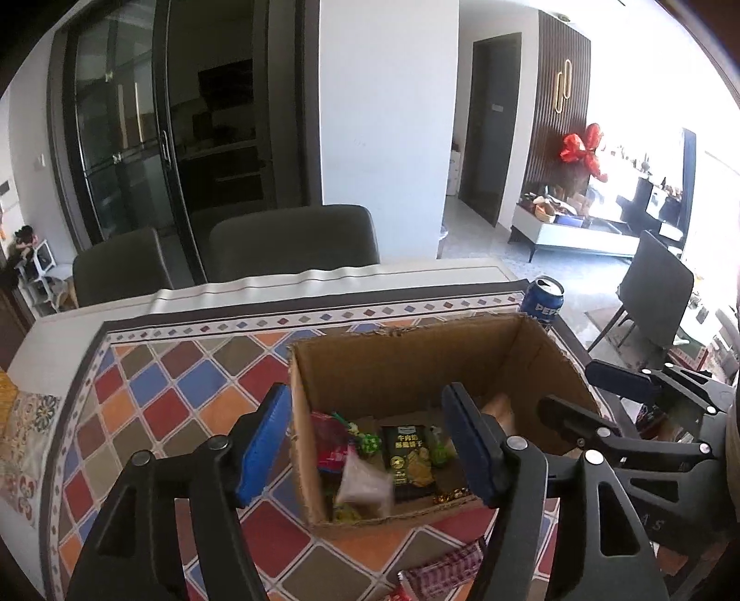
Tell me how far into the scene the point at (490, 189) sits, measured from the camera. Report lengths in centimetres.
271.9 cm
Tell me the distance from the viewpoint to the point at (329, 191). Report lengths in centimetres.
117.1 cm
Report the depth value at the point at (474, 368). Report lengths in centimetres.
28.6 cm
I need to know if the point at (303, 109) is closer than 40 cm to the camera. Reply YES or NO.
NO
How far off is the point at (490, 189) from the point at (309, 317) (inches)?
118.9 in
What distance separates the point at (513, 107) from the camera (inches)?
73.8 in
